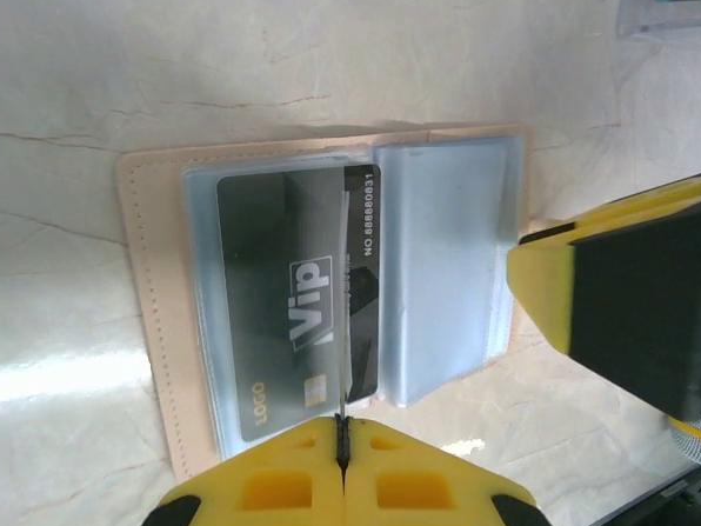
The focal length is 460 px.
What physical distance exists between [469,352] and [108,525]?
5.66 inches

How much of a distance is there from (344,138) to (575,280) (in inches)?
3.24

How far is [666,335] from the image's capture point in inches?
4.81

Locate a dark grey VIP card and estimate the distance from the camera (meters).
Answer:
(289, 318), 0.144 meters

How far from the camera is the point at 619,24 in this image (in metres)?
0.21

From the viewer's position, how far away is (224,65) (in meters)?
0.12

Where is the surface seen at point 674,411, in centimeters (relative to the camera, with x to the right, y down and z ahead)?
(8.8, 4.0, 12.6)

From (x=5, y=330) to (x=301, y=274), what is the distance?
7.8 cm

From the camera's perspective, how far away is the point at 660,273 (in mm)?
119

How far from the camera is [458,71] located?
0.17m

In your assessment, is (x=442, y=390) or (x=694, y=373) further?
(x=442, y=390)

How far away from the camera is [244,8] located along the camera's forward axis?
0.402 feet

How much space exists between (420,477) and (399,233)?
99mm

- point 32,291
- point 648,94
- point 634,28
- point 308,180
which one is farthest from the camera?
point 648,94

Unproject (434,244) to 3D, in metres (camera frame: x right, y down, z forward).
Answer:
(0.030, -0.007, 0.168)

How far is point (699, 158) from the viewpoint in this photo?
281 mm

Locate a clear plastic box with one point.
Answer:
(679, 6)

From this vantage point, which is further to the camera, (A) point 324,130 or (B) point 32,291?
(A) point 324,130

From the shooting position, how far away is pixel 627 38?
21.3cm
